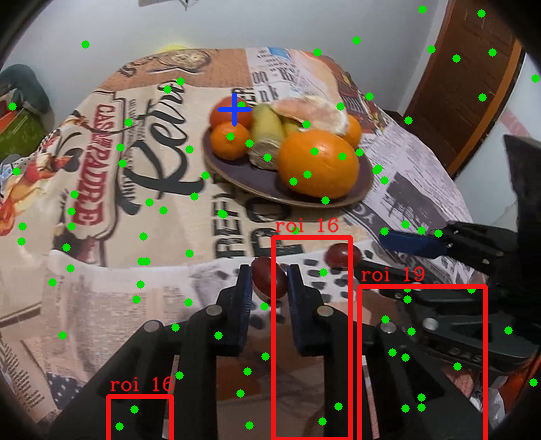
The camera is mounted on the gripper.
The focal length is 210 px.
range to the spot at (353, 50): 105.2 centimeters
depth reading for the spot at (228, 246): 15.2 centimeters
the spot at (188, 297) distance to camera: 12.8 centimeters
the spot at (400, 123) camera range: 170.8 centimeters
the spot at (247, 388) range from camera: 9.4 centimeters
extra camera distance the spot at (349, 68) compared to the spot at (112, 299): 107.7 centimeters
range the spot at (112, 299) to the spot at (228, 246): 10.3 centimeters
